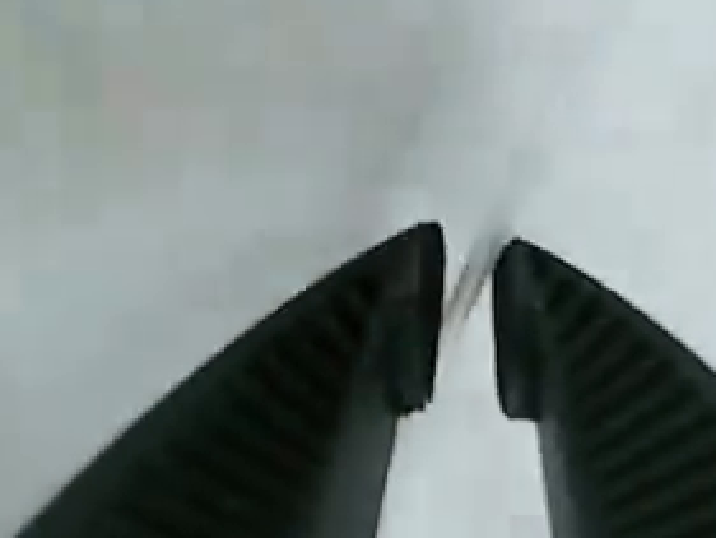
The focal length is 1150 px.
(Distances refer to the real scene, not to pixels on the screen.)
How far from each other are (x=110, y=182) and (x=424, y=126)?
39mm

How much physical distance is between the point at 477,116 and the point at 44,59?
0.170ft

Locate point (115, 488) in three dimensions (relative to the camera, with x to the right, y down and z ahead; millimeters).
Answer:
(-19, 17, 98)

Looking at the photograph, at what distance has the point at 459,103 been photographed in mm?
140

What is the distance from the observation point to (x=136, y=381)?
0.155m

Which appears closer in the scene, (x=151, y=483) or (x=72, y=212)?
(x=151, y=483)

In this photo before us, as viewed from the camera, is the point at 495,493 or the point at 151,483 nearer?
the point at 151,483

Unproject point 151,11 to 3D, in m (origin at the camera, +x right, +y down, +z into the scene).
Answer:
(-0.024, -0.031, 0.140)

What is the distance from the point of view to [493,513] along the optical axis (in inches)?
6.15

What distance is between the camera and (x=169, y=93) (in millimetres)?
143

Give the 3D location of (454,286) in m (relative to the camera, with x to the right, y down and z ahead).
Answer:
(0.012, 0.002, 0.147)

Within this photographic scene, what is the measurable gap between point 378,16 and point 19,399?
6.8cm

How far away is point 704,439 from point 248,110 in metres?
0.071

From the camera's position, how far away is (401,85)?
140 millimetres

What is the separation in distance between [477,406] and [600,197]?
0.032 meters

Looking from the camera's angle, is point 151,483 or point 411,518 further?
point 411,518

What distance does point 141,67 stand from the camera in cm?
14.2

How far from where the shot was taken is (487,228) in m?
0.144

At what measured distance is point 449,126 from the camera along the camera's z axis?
0.141m

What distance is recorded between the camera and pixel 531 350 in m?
0.117
